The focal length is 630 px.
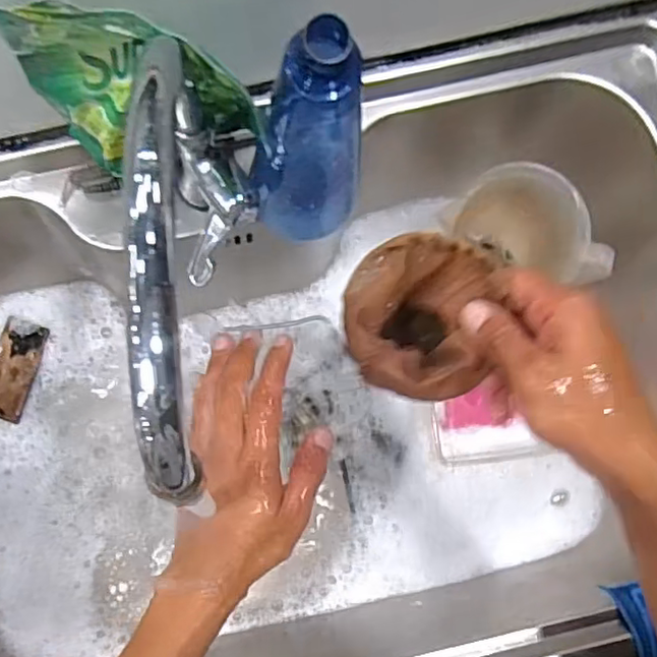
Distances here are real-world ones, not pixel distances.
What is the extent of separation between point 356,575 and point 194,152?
43.4 centimetres

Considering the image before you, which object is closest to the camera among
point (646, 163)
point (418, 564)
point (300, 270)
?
point (646, 163)

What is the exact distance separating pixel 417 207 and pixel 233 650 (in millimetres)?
494

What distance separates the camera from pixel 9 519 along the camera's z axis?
0.62 m

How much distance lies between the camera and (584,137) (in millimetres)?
593

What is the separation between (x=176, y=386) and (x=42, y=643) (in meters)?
0.54

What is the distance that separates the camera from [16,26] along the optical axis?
0.35 metres

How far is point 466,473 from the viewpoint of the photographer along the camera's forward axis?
664 mm

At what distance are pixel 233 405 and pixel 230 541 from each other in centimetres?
8.9

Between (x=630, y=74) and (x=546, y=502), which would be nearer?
(x=630, y=74)

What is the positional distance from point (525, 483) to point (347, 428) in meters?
0.20

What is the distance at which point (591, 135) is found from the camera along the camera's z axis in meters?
0.59

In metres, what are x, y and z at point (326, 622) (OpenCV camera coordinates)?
(-0.001, 0.312, 0.607)

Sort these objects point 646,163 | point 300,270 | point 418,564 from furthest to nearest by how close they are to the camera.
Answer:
point 300,270 > point 418,564 > point 646,163

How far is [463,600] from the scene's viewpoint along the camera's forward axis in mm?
566

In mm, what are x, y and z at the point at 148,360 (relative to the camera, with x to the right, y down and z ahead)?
(-64, 13, 221)

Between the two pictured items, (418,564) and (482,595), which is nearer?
(482,595)

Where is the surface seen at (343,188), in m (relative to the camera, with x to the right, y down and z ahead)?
(0.010, -0.096, 0.503)

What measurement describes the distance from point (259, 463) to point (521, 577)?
14.22 inches

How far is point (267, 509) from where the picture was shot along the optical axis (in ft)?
1.24

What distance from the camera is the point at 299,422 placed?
69.5 centimetres

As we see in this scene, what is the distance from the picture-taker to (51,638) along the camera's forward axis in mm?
592
